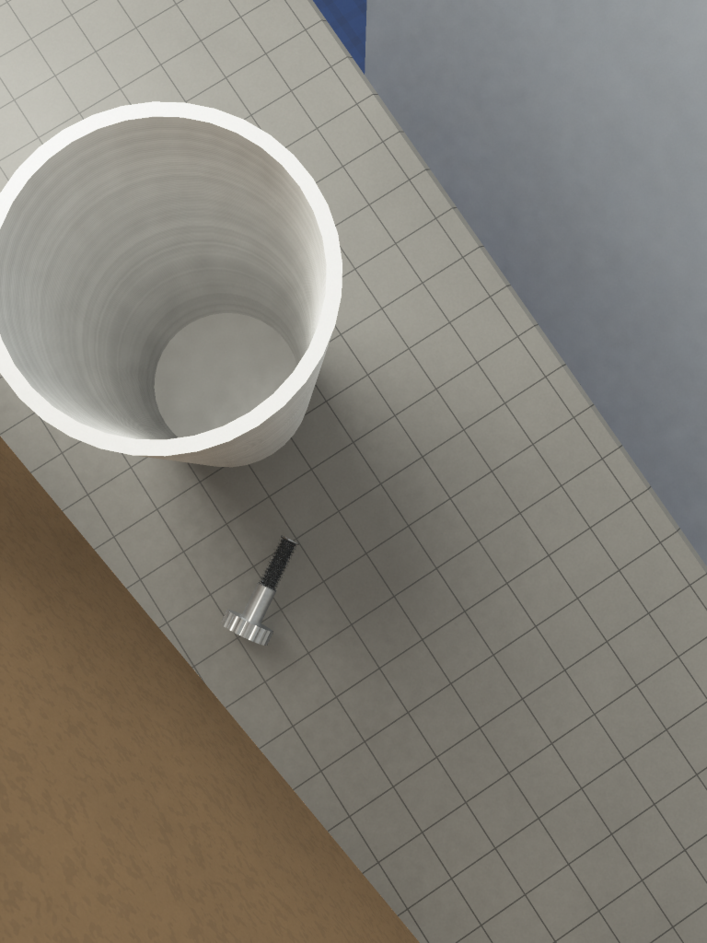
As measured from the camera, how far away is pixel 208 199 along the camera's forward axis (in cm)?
19.8

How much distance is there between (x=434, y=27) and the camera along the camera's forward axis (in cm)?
69.0

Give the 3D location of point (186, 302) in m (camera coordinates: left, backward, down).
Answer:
(0.047, -0.247, -0.047)

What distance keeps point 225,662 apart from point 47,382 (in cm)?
10.8

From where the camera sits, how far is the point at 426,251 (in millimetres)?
266

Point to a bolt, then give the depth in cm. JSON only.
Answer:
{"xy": [260, 599], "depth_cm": 24.3}

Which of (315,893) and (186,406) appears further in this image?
(186,406)

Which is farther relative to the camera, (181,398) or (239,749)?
(181,398)

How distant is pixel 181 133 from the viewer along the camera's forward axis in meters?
0.174

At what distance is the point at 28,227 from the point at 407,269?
122 mm

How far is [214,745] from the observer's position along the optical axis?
0.210 meters

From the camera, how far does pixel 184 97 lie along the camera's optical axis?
272 mm

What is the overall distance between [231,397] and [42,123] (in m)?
0.105

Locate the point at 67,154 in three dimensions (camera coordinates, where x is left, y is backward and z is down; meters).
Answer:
(0.055, -0.170, -0.061)

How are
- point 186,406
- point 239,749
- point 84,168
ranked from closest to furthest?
point 84,168 → point 239,749 → point 186,406

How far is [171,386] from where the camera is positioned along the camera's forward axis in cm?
25.7

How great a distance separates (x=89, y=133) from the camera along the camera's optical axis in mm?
169

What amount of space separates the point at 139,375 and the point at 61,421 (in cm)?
8.4
